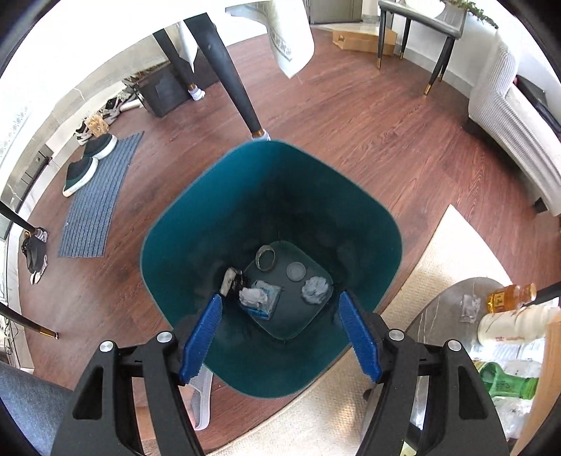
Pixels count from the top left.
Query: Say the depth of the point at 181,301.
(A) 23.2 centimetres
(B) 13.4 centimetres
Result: (A) 23.2 centimetres
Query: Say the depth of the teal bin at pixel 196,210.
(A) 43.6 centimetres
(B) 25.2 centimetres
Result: (B) 25.2 centimetres
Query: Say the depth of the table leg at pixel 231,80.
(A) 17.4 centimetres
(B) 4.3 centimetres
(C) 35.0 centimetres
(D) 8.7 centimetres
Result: (C) 35.0 centimetres
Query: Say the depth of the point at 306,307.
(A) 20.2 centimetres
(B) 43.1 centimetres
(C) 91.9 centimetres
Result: (B) 43.1 centimetres
